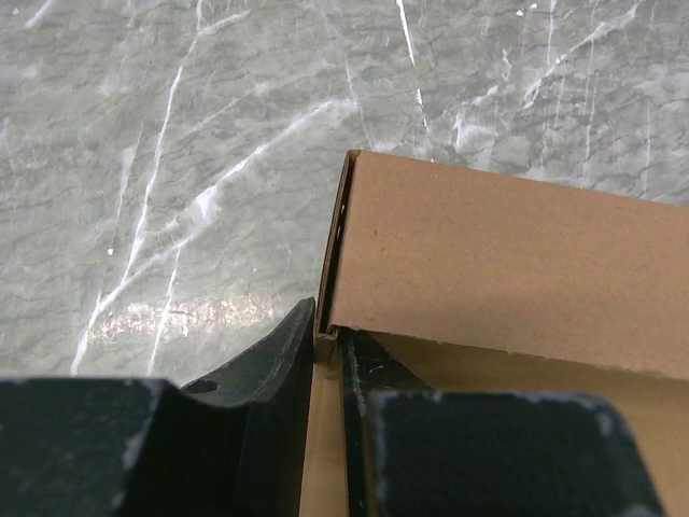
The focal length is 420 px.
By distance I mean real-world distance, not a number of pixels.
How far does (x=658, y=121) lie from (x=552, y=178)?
0.076 metres

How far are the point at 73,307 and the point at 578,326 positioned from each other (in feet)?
0.628

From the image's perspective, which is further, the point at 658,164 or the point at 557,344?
the point at 658,164

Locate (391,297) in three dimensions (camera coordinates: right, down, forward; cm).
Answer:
(1.1, 0.8, 9.6)

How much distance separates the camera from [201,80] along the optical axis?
0.692ft

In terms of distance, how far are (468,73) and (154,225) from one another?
0.590ft

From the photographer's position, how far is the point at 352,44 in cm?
22.4

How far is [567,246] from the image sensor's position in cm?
10.2

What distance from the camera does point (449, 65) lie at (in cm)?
22.7

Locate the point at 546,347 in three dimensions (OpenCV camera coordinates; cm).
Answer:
(4.6, 2.0, 9.6)

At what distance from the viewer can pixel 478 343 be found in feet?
0.310

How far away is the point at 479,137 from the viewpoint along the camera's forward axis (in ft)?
0.717

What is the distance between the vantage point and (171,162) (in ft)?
0.656

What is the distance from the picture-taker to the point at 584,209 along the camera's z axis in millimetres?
106

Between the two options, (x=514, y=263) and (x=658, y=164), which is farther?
(x=658, y=164)

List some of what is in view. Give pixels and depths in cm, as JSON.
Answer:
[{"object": "box", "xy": [506, 259], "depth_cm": 10.1}]

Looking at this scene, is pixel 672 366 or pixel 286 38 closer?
pixel 672 366

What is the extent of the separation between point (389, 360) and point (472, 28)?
0.217 m
